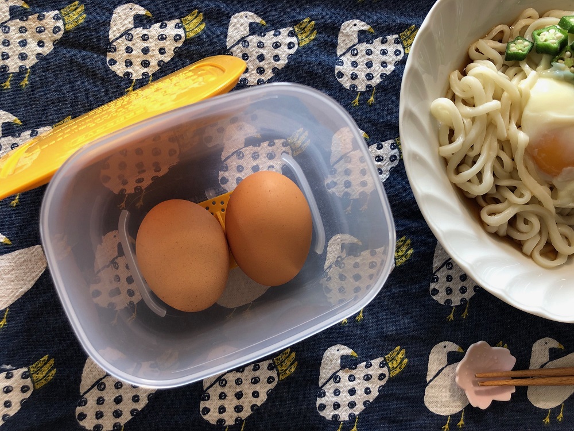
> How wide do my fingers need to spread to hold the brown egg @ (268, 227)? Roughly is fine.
4 cm.
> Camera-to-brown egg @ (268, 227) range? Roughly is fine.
28 cm.
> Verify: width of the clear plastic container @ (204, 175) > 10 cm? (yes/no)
Yes.
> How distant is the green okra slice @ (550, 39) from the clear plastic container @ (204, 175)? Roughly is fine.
19 cm.
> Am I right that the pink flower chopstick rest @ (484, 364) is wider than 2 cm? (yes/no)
Yes.
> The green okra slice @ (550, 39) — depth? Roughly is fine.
29 cm.
